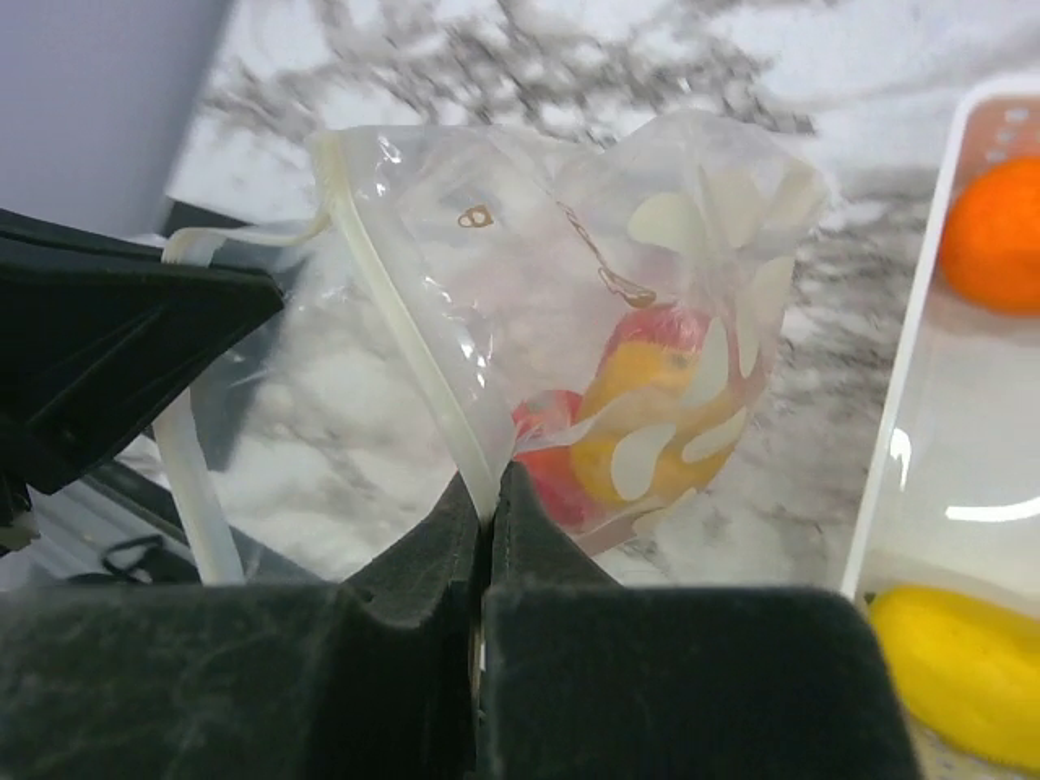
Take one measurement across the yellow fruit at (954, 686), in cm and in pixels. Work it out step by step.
Real size: about 6.3 cm
Opposite edges: (954, 593), (954, 746)
Size in the image = 746 - 593 = 153 px
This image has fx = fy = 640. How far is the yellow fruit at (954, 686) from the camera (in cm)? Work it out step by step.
Distance = focal length * real size / size in the image = 640 * 6.3 / 153 = 26.4 cm
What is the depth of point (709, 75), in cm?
40.2
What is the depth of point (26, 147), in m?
0.545
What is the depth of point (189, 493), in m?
0.208
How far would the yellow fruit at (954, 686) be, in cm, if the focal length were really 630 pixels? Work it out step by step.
Distance = focal length * real size / size in the image = 630 * 6.3 / 153 = 25.9 cm
